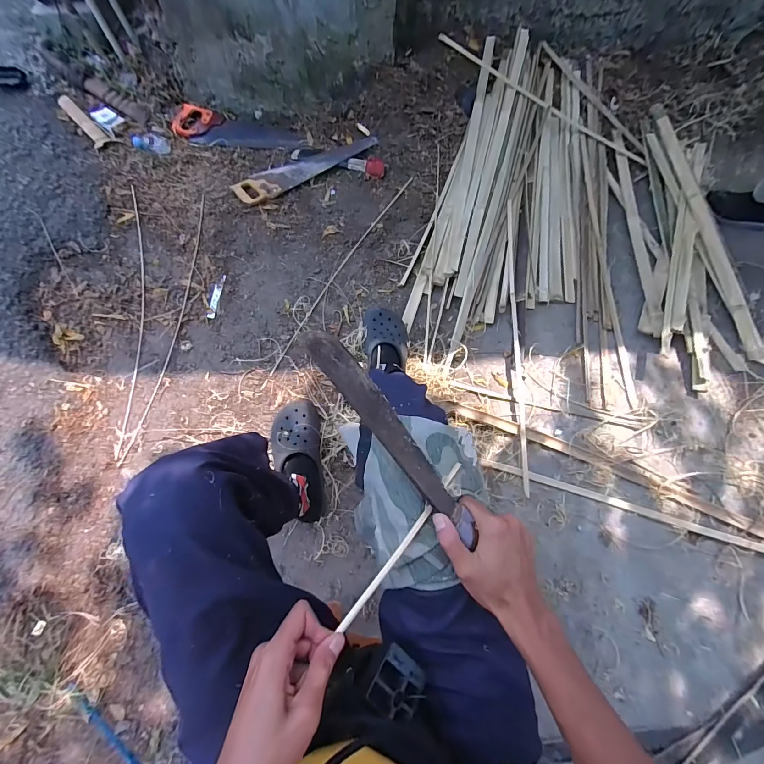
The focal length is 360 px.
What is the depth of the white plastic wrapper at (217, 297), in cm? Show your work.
Edge pixels: (222, 275), (211, 319)
Physical span ~ 13.7 cm
Span in pixels = sqrt((222 - 211)**2 + (319 - 275)**2) = 45 px
Depth = focal length * physical span / span in pixels = 360 * 13.7 / 45 = 109.6 cm
